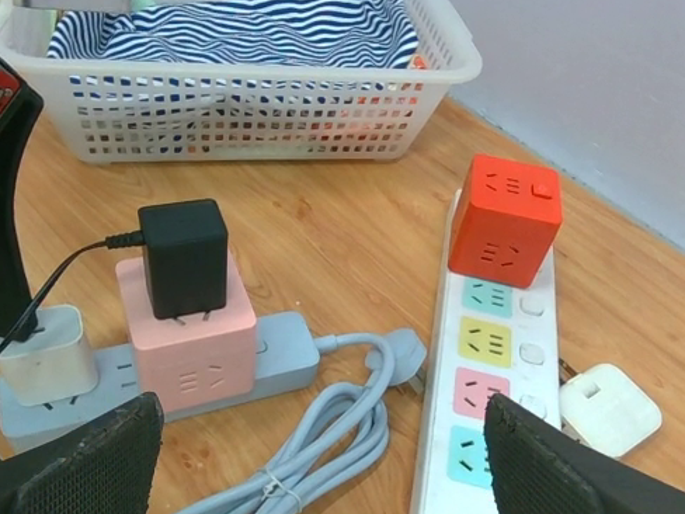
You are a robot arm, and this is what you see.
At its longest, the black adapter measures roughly 5cm.
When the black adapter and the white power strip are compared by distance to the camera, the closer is the black adapter.
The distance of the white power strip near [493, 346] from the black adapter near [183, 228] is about 21cm.
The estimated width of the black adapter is 3cm.
